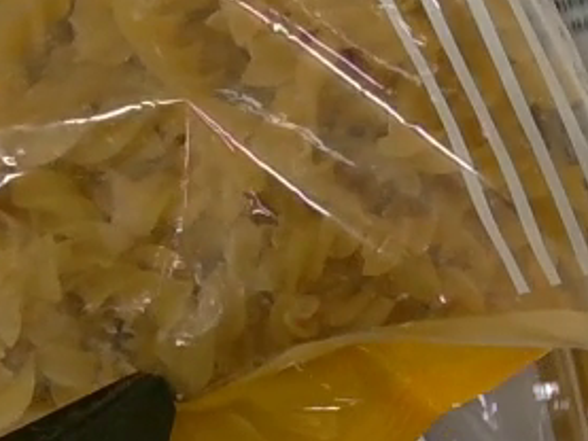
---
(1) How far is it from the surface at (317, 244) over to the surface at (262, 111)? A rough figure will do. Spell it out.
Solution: One inch
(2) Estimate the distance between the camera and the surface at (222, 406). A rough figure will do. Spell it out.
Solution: Six inches
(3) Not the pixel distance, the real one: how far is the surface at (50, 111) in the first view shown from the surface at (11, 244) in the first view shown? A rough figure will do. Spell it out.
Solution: One inch
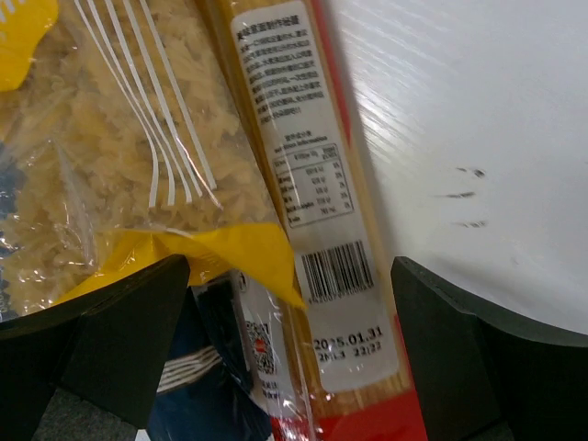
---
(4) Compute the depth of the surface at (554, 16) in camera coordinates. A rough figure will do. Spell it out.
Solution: Five inches
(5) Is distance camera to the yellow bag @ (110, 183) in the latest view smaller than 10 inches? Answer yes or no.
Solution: Yes
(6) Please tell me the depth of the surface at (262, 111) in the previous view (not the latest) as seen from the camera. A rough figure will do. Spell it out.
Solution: Six inches
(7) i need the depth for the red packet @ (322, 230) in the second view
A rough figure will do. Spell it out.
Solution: Six inches
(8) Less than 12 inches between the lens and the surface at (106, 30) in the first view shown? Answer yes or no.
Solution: Yes
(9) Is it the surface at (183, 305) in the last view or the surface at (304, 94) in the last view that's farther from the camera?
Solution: The surface at (183, 305) in the last view
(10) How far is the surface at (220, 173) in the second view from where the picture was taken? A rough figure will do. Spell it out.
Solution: Five inches
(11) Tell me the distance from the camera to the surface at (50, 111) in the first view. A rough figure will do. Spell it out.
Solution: Seven inches
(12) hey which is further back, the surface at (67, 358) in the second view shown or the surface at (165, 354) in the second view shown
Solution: The surface at (165, 354) in the second view shown
